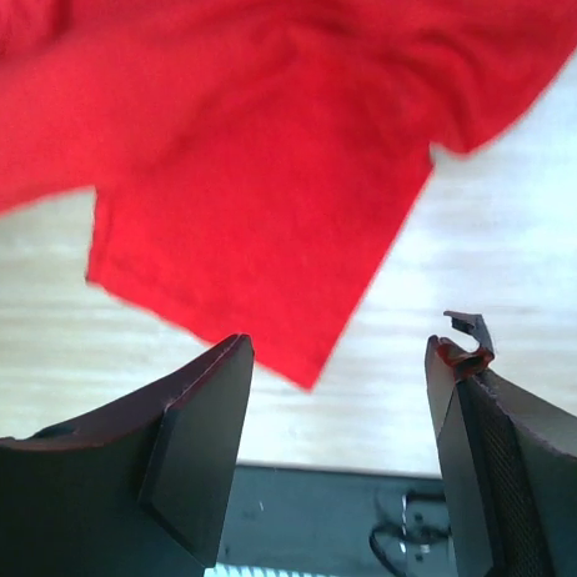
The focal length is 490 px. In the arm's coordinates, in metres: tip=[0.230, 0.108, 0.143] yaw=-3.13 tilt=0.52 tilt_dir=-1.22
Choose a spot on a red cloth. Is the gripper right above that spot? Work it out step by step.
Red cloth: at (250, 128)
Going straight down, the gripper lands at: (385, 231)
Error right in the image ≈ -0.073 m
Error up in the image ≈ 0.053 m
Image right, in the arm's axes = (cos(yaw), sin(yaw)) = (cos(-3.13), sin(-3.13)) = (-1.000, -0.012)
Image up, in the arm's axes = (-sin(yaw), cos(yaw)) = (0.012, -1.000)
Move = error right × image right + error up × image up = -0.073 × (-1.000, -0.012) + 0.053 × (0.012, -1.000) = (0.074, -0.052) m
New position = tip + move = (0.230, 0.108) + (0.074, -0.052) = (0.304, 0.056) m
Length of the move = √(0.074² + (-0.052)²) = 0.090 m
Lined up (within 0.02 m)? 0.090 ≥ 0.02, so no
